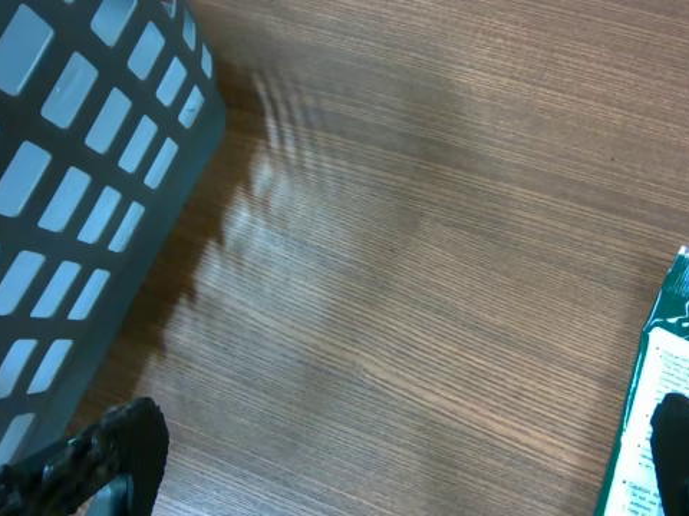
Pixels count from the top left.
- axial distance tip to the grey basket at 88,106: 118 mm.
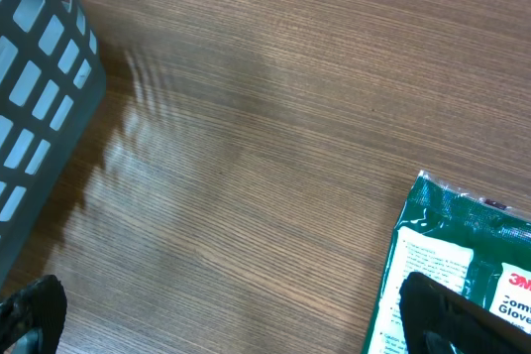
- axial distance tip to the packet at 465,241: 120 mm.
